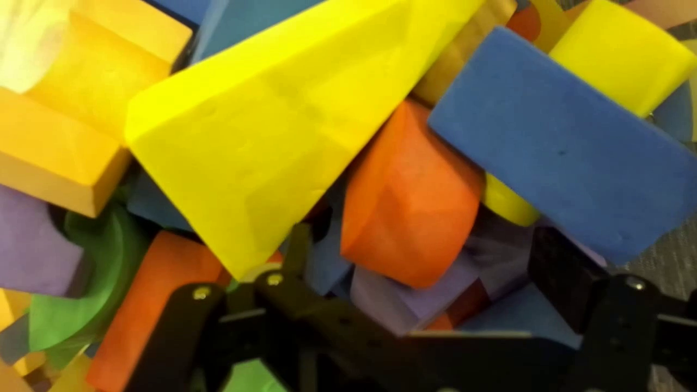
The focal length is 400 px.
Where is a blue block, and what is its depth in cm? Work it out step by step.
Pixel: (566, 142)
Edges: (465, 66), (673, 228)
Size in pixels = √((673 − 465)² + (228 − 66)²) = 264 px
Physical size ≈ 7.7 cm
Distance from the camera = focal length × physical size ÷ size in pixels = 400 × 7.7 ÷ 264 = 11.7 cm
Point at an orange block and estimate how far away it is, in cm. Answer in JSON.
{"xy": [411, 202], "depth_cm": 13.2}
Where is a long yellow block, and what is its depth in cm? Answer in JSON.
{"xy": [261, 136], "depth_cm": 12.6}
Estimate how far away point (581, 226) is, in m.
0.12
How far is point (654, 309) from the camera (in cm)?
10.2
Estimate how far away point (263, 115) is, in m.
0.12
